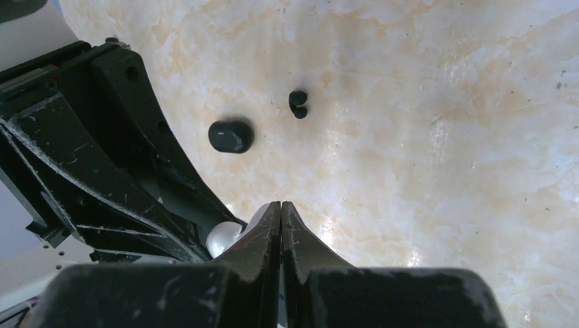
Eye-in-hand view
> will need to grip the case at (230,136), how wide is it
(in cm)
Approximately 3.8 centimeters.
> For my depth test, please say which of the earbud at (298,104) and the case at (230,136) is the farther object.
Probably the case.
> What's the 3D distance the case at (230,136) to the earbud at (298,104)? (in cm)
I'd say 9.8 centimeters.
